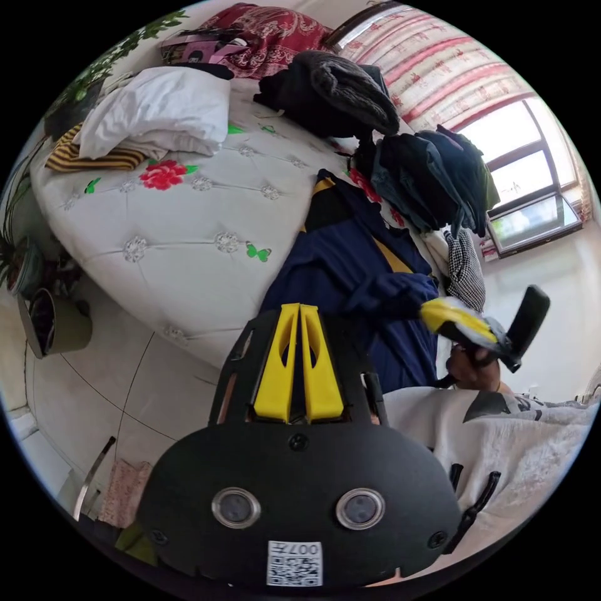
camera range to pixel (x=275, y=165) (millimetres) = 273
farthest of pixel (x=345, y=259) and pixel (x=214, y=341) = pixel (x=345, y=259)
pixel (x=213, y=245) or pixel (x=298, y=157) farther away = pixel (x=298, y=157)
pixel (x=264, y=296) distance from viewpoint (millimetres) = 210
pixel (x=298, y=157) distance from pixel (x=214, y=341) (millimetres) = 405
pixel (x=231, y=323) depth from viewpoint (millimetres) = 185
